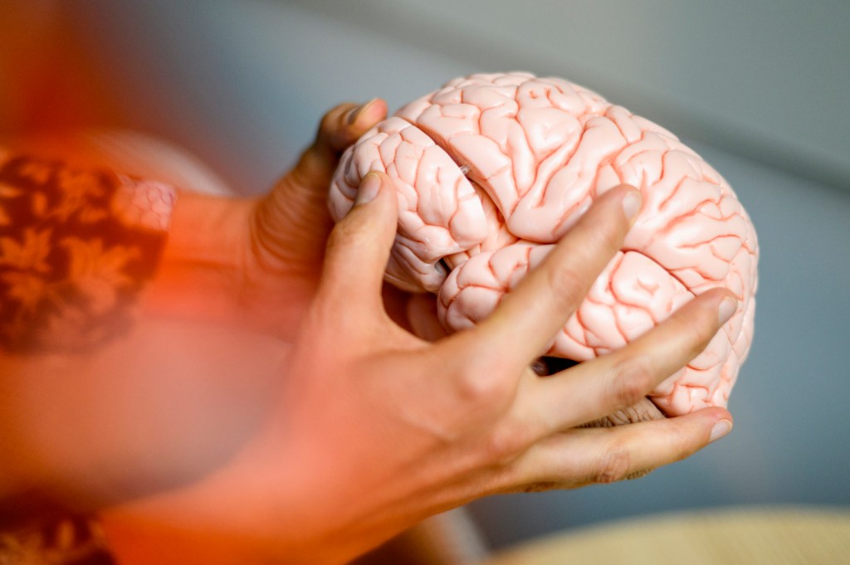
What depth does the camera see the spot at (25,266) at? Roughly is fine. around 15 inches
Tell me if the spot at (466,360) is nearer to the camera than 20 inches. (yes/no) yes
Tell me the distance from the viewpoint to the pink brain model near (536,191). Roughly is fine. around 13 inches
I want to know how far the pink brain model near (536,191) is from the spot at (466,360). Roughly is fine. around 3 inches
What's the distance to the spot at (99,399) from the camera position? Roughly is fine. around 17 inches
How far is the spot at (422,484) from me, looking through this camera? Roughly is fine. around 12 inches
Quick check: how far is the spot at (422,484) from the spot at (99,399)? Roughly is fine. around 8 inches
